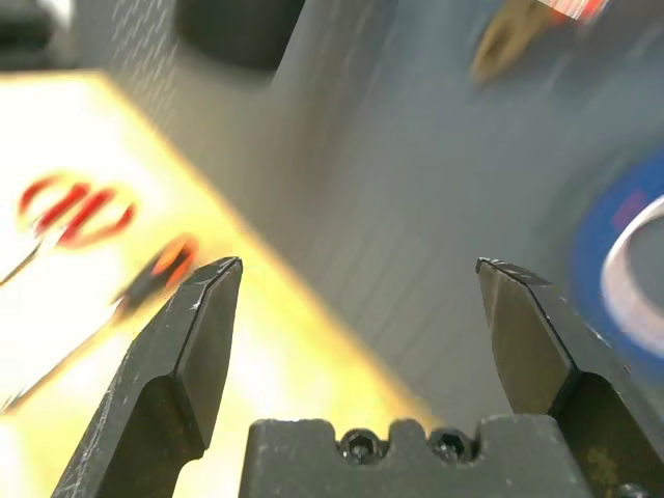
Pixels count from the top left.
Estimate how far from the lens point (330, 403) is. 12.5 inches
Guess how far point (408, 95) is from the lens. 10.2 inches
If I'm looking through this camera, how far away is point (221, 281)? 4.3 inches
